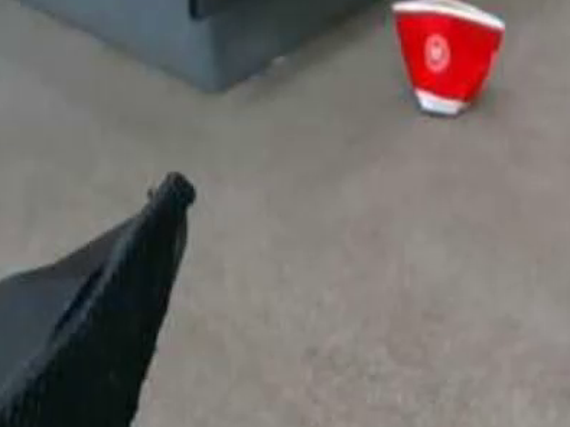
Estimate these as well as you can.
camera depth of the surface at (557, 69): 1007 mm
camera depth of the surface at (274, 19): 1065 mm
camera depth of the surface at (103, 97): 1087 mm
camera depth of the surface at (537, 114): 922 mm
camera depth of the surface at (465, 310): 685 mm
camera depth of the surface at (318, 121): 971 mm
